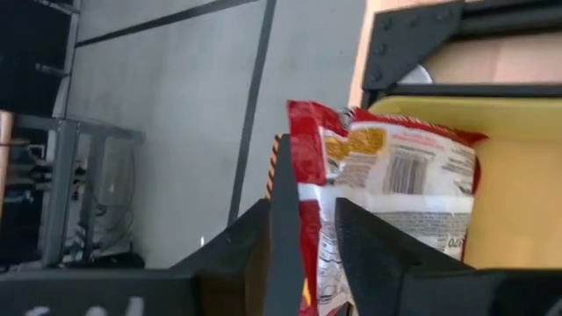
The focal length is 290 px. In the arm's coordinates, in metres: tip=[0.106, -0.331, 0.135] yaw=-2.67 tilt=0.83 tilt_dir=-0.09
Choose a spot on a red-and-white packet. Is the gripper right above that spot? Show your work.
Red-and-white packet: at (386, 185)
Going straight down, the gripper lands at: (330, 205)
Gap right in the image: about 0.008 m
Gap up in the image: about 0.007 m
Image right, in the arm's axes = (cos(yaw), sin(yaw)) = (cos(-2.67), sin(-2.67)) = (-0.891, -0.454)
Image up, in the arm's axes = (-sin(yaw), cos(yaw)) = (0.454, -0.891)
Move = gap right * image right + gap up * image up = 0.008 * (-0.891, -0.454) + 0.007 * (0.454, -0.891) = (-0.004, -0.010) m
Goal = tip + move = (0.106, -0.331) + (-0.004, -0.010) = (0.102, -0.341) m
Length of the move = sqrt((-0.004)^2 + (-0.010)^2) = 0.011 m
Lined up (within 0.02 m)? 0.011 < 0.02, so yes
